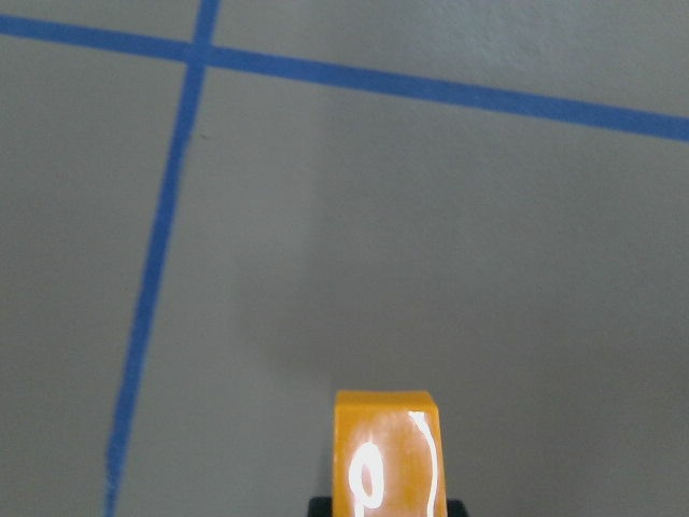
viewer distance to the surface at 503,97: 21 centimeters.
camera range to the surface at 298,170: 22 centimeters.
measured distance the surface at 497,84 to the surface at 419,17: 5 centimeters.
